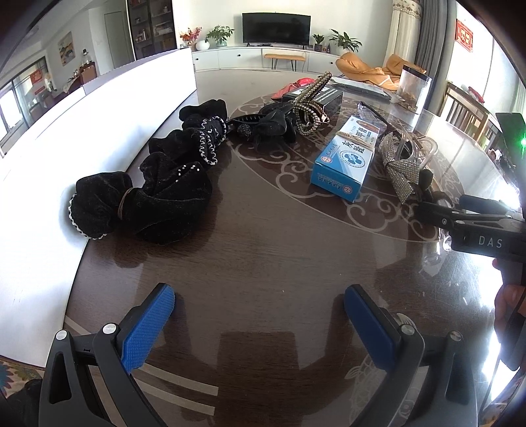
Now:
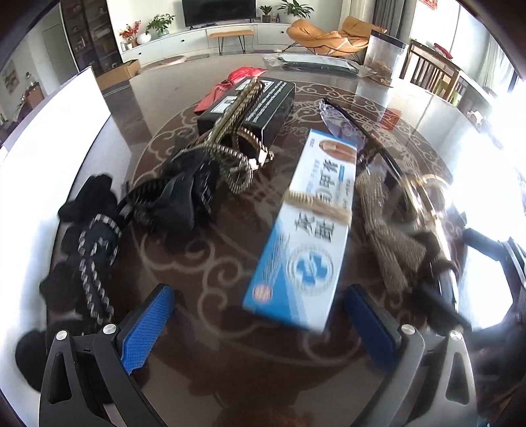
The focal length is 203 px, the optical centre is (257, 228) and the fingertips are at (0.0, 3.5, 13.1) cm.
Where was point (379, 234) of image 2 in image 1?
[392, 164]
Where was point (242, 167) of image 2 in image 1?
[312, 118]
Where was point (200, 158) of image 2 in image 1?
[289, 107]
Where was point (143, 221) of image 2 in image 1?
[245, 131]
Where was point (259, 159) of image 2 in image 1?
[321, 118]
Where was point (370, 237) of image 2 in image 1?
[387, 168]
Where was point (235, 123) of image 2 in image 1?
[309, 97]
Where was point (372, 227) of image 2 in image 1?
[387, 161]
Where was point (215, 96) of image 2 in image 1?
[289, 89]
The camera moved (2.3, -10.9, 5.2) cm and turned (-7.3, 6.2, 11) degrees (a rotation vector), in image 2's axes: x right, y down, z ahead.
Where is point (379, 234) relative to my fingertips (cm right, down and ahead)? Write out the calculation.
In image 1: (392, 164)
Lens distortion: too large to triangulate
Depth by eye ≈ 11.4 cm
Right of the camera ≈ 7.8 cm
Down from the camera ≈ 0.4 cm
From the fingertips = (right, down, depth) - fingertips = (7.8, 0.4, 11.4) - (0.0, 3.5, 13.1) = (7.8, -3.1, -1.7) cm
If I closed now, would that point be between the fingertips? no
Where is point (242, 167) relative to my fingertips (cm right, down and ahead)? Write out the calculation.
In image 1: (312, 118)
Lens distortion: too large to triangulate
Depth by eye ≈ 12.3 cm
Right of the camera = (x - centre x) × depth / focal length = (242 - 257) × 12.3 / 203 = -0.9 cm
Down from the camera = (y - centre y) × depth / focal length = (167 - 228) × 12.3 / 203 = -3.7 cm
From the fingertips = (right, down, depth) - fingertips = (-0.9, -3.7, 12.3) - (0.0, 3.5, 13.1) = (-0.9, -7.2, -0.8) cm
If I closed now, would that point be between the fingertips? no
